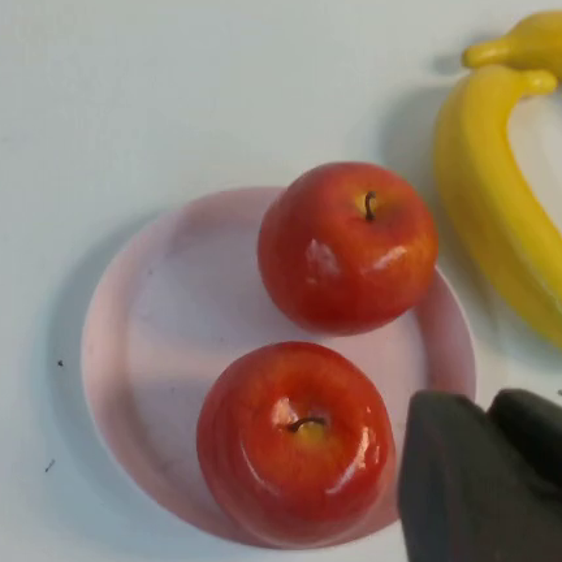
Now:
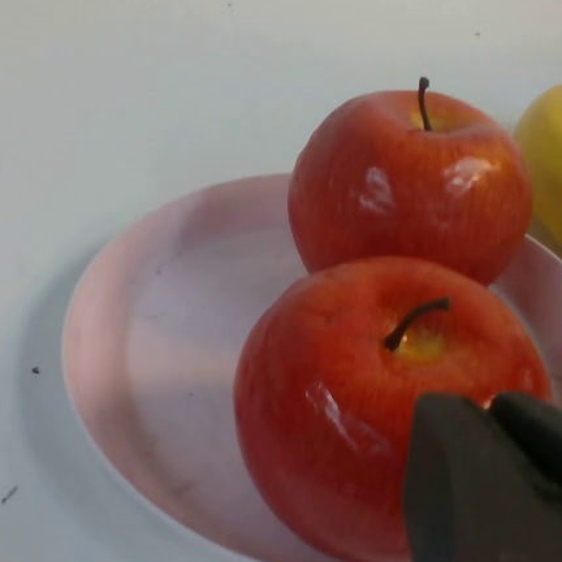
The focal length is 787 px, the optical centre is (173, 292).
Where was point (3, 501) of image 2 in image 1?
[45, 470]
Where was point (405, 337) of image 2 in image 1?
[302, 425]
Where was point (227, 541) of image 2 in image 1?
[191, 503]
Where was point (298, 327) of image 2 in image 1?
[234, 415]
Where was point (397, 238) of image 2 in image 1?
[319, 307]
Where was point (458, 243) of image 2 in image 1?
[362, 315]
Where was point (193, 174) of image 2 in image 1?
[182, 163]
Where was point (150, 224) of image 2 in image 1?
[144, 240]
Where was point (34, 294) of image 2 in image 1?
[56, 292]
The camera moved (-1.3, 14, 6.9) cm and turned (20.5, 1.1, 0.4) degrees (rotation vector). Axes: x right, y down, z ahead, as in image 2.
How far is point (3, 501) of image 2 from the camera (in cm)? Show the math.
Same point in image 1: (45, 470)
Lens distortion: small
With the camera's turn undone = (45, 470) rotated by (-20.5, -1.1, -0.4) degrees = (9, 810)
Shift in y = 810 − 501 = 309 px
Pixels from centre = 810 − 292 = 518 px
Depth = (focal length × move down − pixels from centre × move ahead) ÷ shift = (787 × 14 − 518 × 6.9) ÷ 309 = (11018 − 3574.2) ÷ 309 = 7443.8 ÷ 309 = 24.1 cm
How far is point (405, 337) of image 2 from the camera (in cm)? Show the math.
Same point in image 1: (302, 425)
Lens distortion: small
With the camera's turn undone = (302, 425) rotated by (-20.5, -1.1, -0.4) degrees = (305, 746)
Shift in y = 746 − 337 = 409 px
Pixels from centre = 746 − 292 = 454 px
Depth = (focal length × move down − pixels from centre × move ahead) ÷ shift = (787 × 14 − 454 × 6.9) ÷ 409 = (11018 − 3132.6) ÷ 409 = 7885.4 ÷ 409 = 19.3 cm
